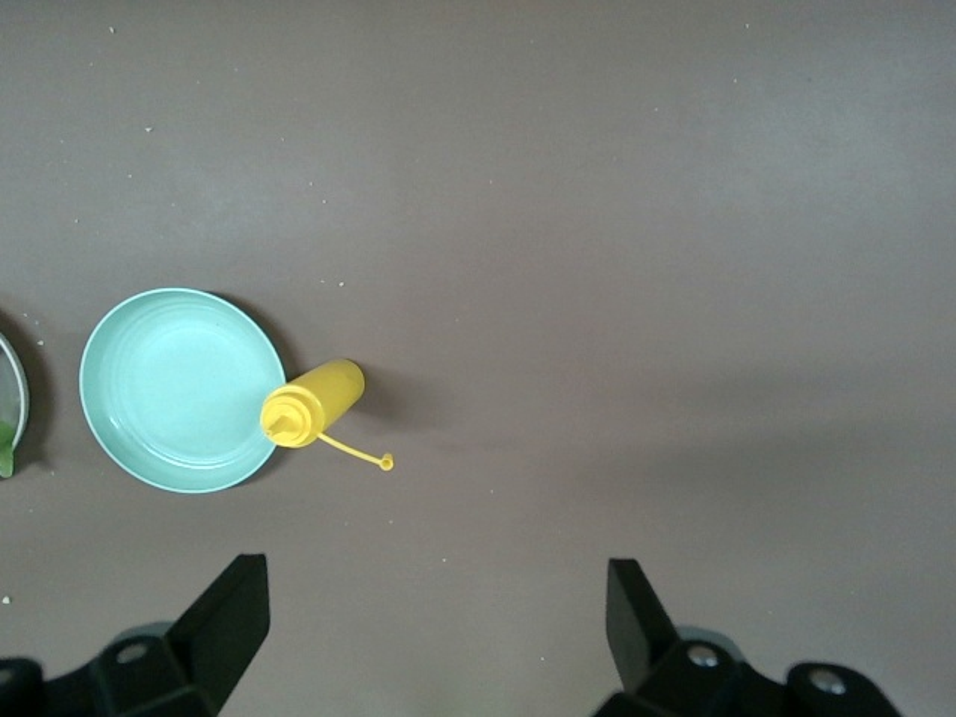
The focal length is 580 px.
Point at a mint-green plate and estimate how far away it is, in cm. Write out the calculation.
Location: (181, 390)
Endpoints: (164, 489), (195, 289)
Span in the image = sqrt((195 - 164)^2 + (489 - 289)^2) = 202 px
Actual span: about 19.8 cm
Depth = focal length * actual span / span in the image = 580 * 19.8 / 202 = 56.9 cm
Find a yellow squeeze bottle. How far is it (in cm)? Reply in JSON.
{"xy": [311, 410], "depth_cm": 41.3}
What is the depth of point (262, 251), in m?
0.541
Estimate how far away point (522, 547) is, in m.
0.584
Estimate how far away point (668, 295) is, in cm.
53.9
